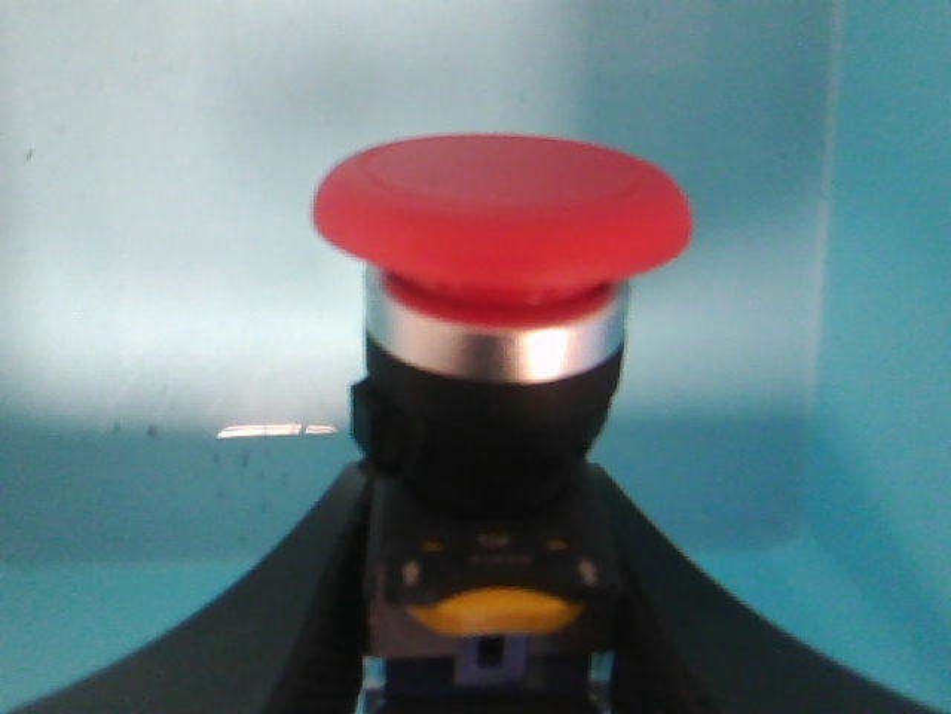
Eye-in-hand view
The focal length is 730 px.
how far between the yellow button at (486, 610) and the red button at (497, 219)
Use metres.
0.043 m
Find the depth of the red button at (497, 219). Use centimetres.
7.8 cm
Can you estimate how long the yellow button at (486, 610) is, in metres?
0.019 m
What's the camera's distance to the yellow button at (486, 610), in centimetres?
8.1 cm
